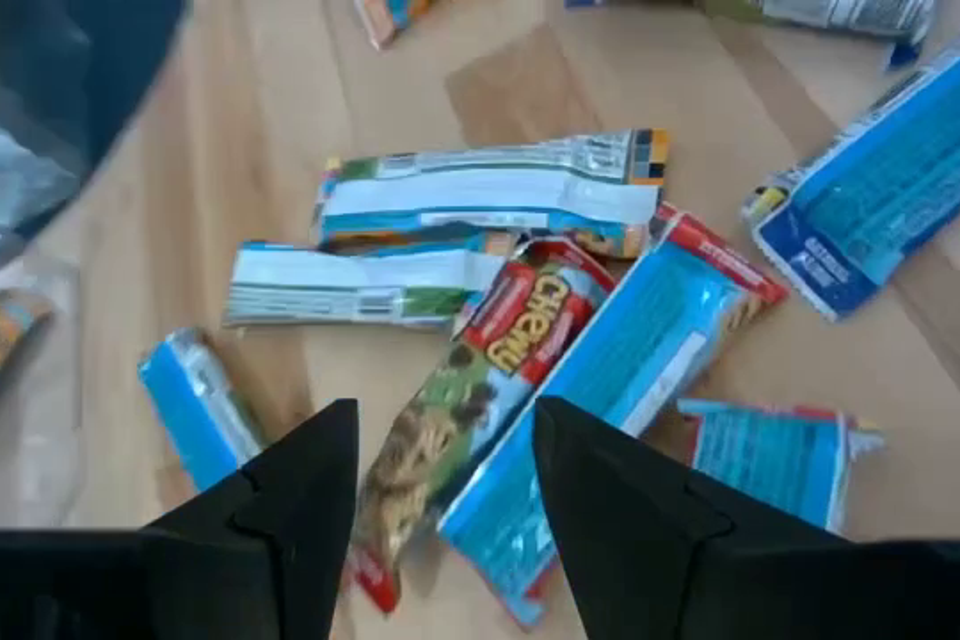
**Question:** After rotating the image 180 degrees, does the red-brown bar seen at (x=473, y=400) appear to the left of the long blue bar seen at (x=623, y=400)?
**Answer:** No.

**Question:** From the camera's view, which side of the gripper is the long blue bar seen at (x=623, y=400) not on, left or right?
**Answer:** Left.

